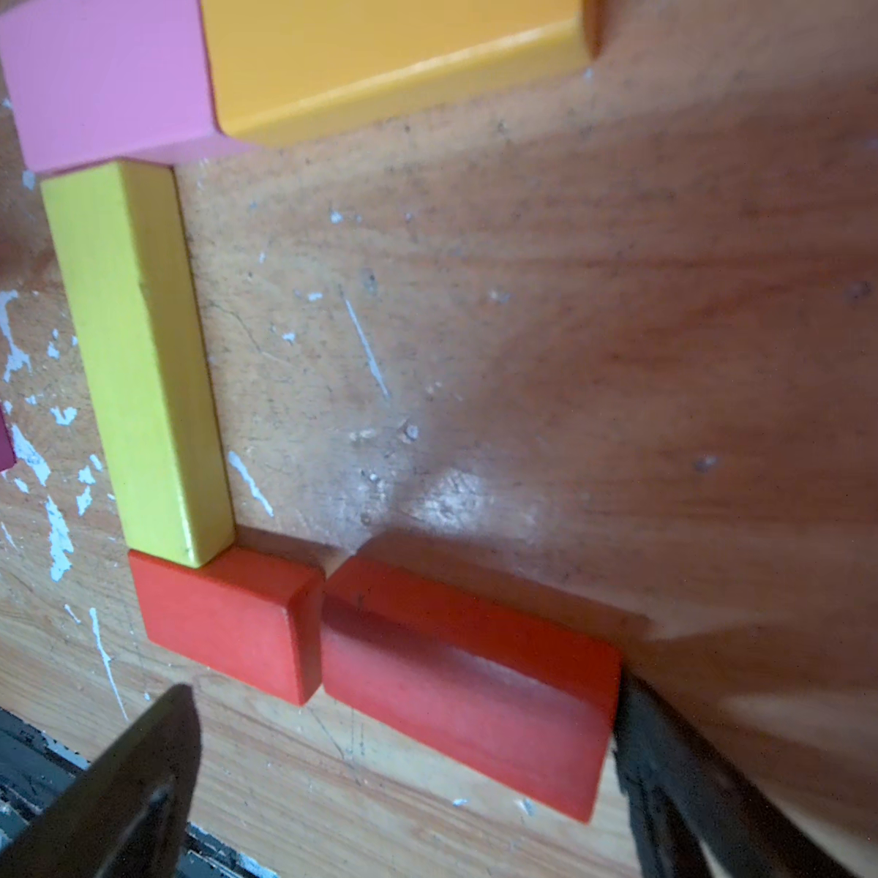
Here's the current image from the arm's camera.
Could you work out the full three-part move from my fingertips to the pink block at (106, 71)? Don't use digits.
Sixty millimetres to the left, one hundred four millimetres up, fifty-three millimetres forward

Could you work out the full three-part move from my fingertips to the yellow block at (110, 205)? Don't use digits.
Sixty-seven millimetres to the left, eighty-one millimetres up, fifty-five millimetres forward

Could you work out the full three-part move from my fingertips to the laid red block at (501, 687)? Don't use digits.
Seventeen millimetres to the right, seven millimetres up, zero millimetres forward

